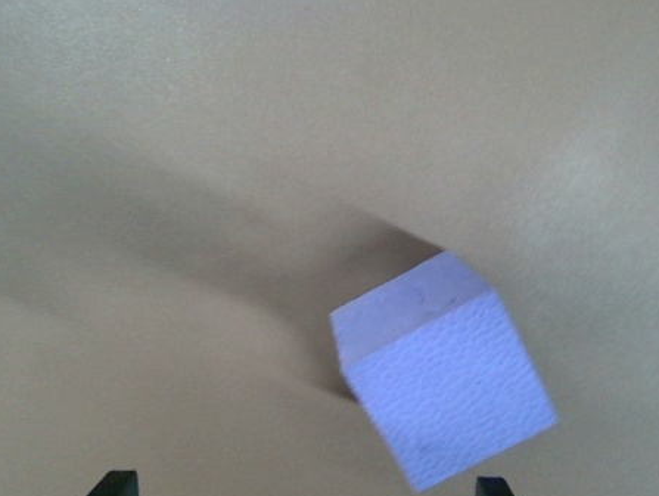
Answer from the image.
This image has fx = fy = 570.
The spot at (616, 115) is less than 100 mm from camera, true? No
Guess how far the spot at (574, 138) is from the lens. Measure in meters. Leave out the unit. 0.244
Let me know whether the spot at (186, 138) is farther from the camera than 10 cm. Yes
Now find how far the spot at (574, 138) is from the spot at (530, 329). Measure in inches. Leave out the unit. 3.5
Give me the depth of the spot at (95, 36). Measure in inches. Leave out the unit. 9.0
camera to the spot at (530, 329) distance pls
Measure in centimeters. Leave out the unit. 26.3
